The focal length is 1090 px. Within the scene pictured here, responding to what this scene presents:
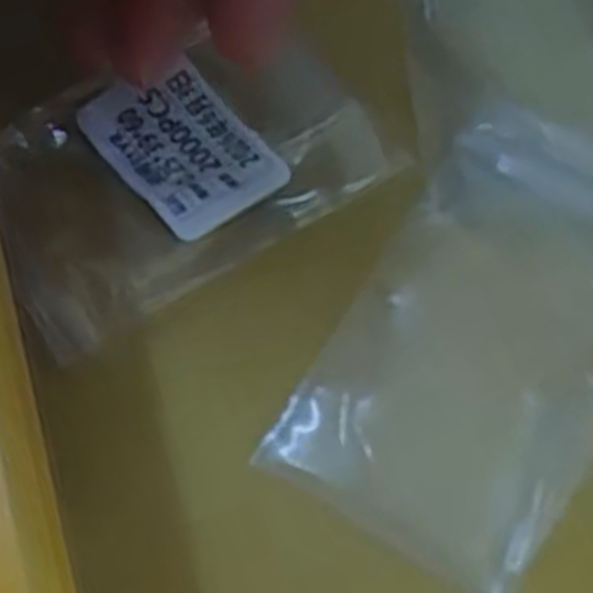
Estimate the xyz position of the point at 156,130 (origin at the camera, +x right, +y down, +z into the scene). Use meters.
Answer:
(-0.021, -0.025, 0.165)

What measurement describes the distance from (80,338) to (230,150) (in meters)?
0.036

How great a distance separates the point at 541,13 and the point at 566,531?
7.9cm

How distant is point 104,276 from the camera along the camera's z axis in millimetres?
155

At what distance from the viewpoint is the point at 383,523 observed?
0.480ft

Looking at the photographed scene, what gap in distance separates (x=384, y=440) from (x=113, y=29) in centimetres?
6.5

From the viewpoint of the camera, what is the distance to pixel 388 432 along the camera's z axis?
0.150 meters

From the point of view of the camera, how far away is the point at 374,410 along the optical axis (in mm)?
151

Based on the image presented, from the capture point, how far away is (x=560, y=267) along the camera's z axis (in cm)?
15.7

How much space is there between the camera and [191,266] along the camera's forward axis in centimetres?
15.7

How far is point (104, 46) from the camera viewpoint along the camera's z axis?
0.137m

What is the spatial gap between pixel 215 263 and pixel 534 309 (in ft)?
0.148

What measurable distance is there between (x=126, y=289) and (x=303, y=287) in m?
0.025

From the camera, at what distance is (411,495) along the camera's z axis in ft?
0.485

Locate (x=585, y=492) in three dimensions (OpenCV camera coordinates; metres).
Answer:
(0.038, 0.026, 0.147)

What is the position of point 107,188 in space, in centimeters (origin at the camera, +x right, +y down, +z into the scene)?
(-2.8, -1.6, 15.9)

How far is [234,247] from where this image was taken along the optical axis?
0.158 m
